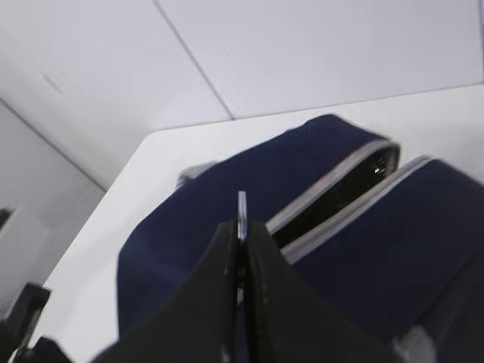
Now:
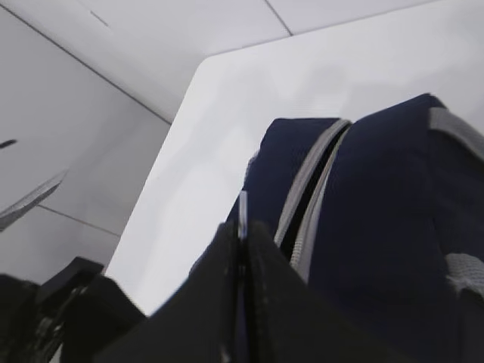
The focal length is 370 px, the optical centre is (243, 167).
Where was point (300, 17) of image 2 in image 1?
[240, 105]
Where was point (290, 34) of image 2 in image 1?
[232, 118]
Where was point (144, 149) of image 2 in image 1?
[77, 217]
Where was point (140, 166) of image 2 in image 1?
[69, 235]
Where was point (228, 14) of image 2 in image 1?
[175, 95]
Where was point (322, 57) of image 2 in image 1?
[256, 141]
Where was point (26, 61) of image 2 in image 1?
out of view
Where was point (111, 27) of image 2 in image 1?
[61, 93]
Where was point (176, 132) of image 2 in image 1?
[109, 200]
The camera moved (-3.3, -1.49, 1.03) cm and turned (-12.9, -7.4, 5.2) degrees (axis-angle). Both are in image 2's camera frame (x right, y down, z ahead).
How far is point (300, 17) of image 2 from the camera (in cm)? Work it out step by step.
Match in image 1: (240, 105)
Lens distortion: small
Corrected for the turn = (240, 105) rotated by (12.9, 7.4, -5.2) degrees = (280, 12)
Shift in x = 280 − 300 = -20 px
Pixels from centre = 280 − 243 = 37 px
Depth = (focal length × move right − pixels from centre × move ahead) ÷ shift = (370 × (-3.3) − 37 × 1.03) ÷ (-20) = (-1221 − 38.11) ÷ (-20) = -1259.11 ÷ (-20) = 63.0 cm
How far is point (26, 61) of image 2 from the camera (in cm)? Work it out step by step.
Match in image 1: out of view, so can't triangulate
Depth by eye ≈ 97.0 cm
